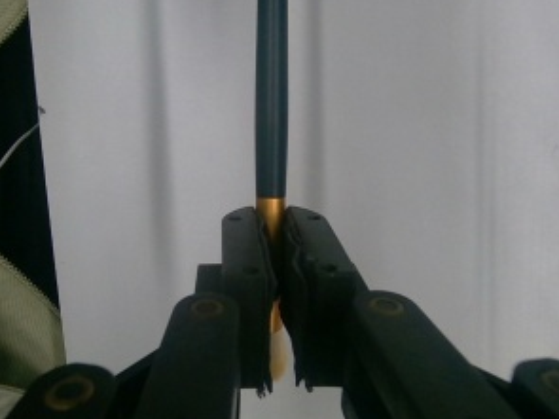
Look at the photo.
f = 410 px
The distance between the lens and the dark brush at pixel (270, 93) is 0.086 m.
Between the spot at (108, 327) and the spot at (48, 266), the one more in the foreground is the spot at (108, 327).
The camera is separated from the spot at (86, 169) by 0.173 m.
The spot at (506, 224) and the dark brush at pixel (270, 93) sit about 0.162 m from each other.
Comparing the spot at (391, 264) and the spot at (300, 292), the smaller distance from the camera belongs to the spot at (300, 292).
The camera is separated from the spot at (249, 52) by 0.179 m.
